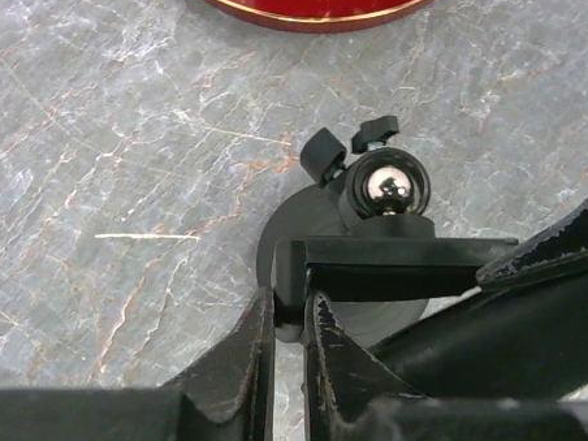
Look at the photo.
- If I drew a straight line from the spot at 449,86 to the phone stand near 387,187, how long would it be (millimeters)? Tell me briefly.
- My estimate is 183 mm.
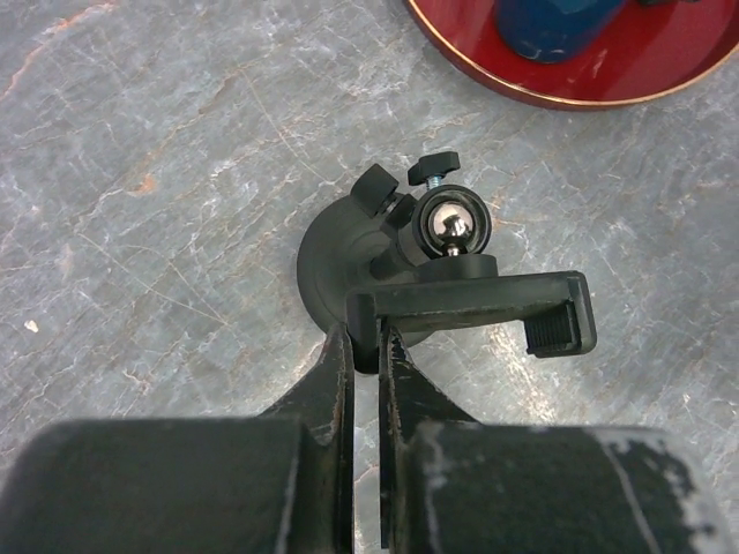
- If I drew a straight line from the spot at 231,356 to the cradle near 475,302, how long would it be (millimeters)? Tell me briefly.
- My estimate is 230 mm.
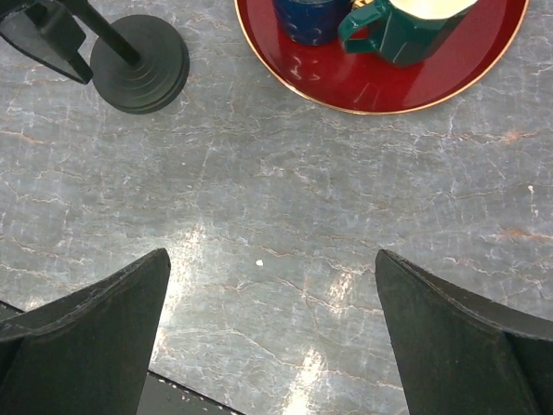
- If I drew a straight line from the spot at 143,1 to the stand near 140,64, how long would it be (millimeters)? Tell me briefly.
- My estimate is 91 mm.
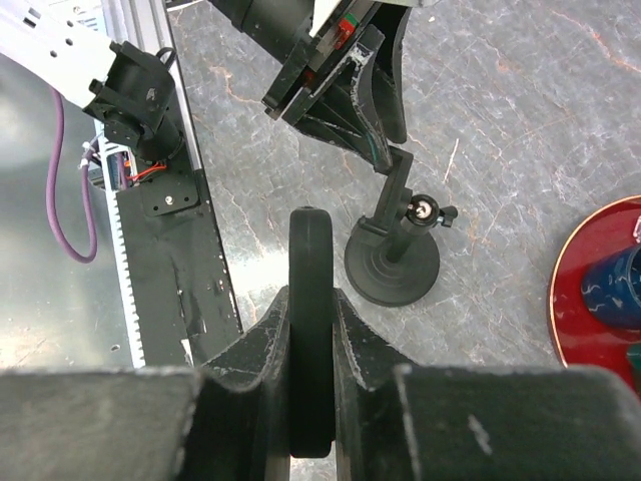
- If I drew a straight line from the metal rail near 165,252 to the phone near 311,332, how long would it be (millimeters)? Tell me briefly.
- My estimate is 418 mm.
